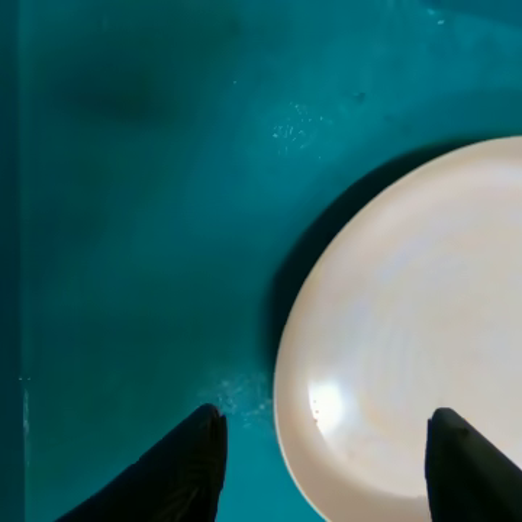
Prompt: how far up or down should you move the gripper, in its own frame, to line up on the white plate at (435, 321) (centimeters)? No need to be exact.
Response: 4 cm down

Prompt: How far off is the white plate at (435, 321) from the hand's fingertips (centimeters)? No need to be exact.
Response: approx 11 cm

